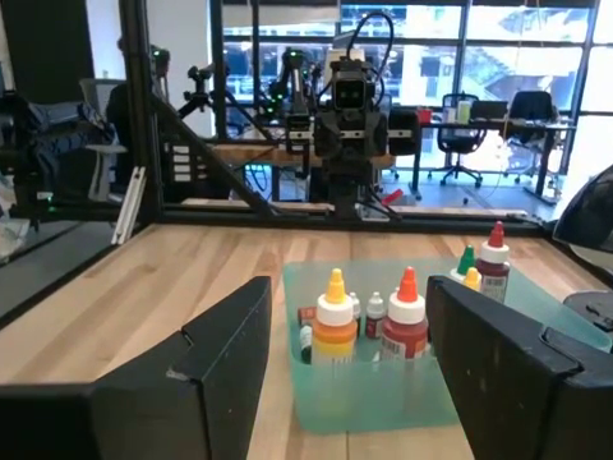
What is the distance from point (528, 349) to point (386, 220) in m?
0.712

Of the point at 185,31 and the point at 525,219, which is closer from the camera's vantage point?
the point at 525,219

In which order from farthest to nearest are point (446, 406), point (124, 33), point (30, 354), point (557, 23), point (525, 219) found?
point (557, 23)
point (525, 219)
point (124, 33)
point (30, 354)
point (446, 406)

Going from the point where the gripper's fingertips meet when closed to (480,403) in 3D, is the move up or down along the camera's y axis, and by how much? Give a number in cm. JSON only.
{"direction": "down", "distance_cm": 1.7}

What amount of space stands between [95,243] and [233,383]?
70.9 centimetres

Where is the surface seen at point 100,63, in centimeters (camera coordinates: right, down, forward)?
(-142.5, -115.3, 290.1)

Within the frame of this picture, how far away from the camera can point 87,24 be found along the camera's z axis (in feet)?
9.223

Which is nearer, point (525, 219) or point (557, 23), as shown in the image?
point (525, 219)

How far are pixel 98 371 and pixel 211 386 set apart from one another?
0.369m

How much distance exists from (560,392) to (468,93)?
4.403 meters

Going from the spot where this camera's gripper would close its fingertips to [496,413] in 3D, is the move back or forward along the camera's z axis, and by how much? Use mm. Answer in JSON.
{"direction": "back", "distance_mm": 31}

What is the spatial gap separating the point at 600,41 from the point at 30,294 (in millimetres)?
4766

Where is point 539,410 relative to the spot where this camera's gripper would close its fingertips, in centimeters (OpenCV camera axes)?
(2.3, 1.1, -4.4)

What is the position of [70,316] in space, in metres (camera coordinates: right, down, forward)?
(-0.259, 0.095, 0.464)

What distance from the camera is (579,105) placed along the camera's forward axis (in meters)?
3.854

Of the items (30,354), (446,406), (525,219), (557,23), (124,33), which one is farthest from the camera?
(557,23)

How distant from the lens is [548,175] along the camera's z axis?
13.279 ft

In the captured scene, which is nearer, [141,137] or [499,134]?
[141,137]

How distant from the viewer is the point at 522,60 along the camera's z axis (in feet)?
12.632

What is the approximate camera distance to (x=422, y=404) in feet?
1.002

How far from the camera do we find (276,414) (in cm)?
32.9

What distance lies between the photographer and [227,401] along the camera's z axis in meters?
0.073

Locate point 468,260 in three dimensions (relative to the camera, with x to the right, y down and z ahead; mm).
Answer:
(139, 26, 354)

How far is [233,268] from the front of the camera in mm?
591

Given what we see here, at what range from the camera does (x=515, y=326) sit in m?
0.077

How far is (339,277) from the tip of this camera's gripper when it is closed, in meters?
0.198

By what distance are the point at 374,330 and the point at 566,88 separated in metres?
4.445
